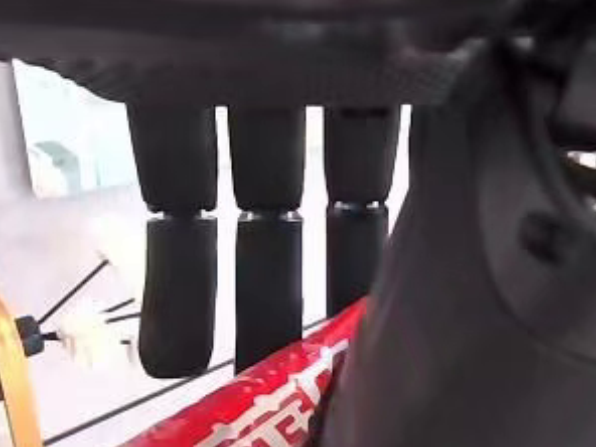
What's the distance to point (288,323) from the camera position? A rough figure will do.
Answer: approximately 152 millimeters
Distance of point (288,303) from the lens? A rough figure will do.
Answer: approximately 152 millimeters
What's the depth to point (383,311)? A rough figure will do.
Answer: approximately 72 millimeters
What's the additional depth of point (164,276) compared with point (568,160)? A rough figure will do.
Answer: approximately 91 millimeters
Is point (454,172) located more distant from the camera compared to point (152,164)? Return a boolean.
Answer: false
